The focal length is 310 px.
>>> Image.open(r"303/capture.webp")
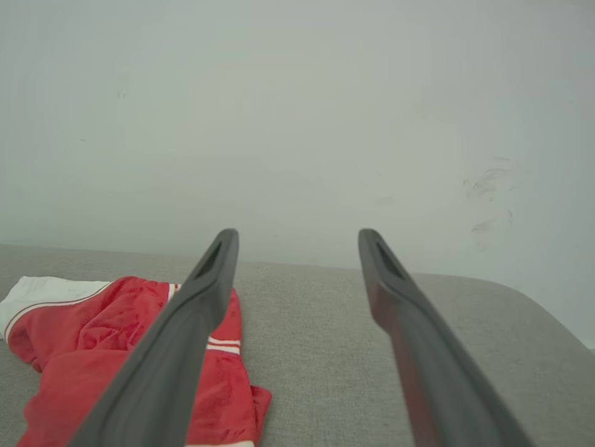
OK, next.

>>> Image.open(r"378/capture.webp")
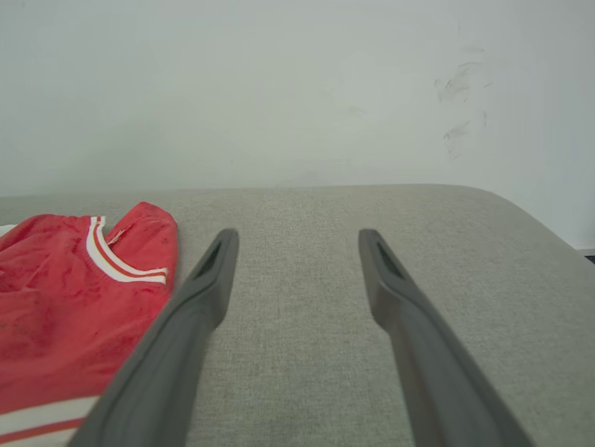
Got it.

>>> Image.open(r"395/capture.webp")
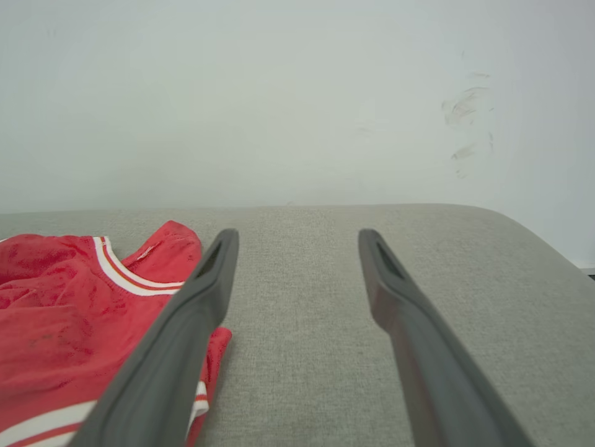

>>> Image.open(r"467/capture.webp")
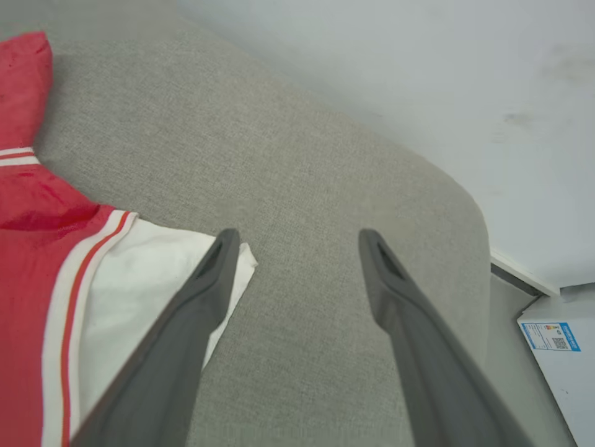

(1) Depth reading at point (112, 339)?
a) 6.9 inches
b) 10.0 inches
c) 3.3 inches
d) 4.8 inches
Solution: a) 6.9 inches
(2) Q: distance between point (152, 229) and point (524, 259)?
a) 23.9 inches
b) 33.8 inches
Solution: b) 33.8 inches
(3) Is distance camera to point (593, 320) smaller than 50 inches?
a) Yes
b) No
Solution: a) Yes
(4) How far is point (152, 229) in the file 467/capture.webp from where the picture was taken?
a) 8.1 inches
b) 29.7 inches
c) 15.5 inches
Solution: a) 8.1 inches
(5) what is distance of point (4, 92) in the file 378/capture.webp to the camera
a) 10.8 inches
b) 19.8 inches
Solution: b) 19.8 inches
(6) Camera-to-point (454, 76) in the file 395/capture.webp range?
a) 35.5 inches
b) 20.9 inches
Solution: b) 20.9 inches
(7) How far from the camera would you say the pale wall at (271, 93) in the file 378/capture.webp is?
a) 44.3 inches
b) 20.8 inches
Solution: b) 20.8 inches
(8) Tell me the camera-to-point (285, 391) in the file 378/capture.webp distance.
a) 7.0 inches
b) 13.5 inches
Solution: a) 7.0 inches
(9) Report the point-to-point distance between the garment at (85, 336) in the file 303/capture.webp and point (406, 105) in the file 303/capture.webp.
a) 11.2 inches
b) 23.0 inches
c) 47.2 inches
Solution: b) 23.0 inches
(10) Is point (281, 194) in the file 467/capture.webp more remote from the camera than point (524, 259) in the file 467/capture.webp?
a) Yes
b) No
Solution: b) No
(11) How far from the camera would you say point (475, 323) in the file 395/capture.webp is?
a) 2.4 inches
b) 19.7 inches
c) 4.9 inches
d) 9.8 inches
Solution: d) 9.8 inches
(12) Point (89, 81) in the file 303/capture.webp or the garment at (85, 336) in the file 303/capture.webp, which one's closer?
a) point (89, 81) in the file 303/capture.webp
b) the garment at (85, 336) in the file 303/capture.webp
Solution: b) the garment at (85, 336) in the file 303/capture.webp
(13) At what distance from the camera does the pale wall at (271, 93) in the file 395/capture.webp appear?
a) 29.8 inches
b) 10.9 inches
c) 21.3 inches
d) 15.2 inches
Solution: c) 21.3 inches
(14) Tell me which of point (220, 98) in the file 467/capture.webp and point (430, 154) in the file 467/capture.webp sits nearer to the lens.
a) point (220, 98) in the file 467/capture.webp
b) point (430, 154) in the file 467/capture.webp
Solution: a) point (220, 98) in the file 467/capture.webp
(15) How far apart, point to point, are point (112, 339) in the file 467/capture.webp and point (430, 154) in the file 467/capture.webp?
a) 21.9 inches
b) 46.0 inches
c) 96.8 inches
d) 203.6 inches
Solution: a) 21.9 inches
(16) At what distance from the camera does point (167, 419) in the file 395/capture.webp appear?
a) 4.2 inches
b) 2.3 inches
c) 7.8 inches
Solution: b) 2.3 inches
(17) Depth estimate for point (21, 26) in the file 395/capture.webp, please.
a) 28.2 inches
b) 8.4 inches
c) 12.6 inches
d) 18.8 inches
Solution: d) 18.8 inches
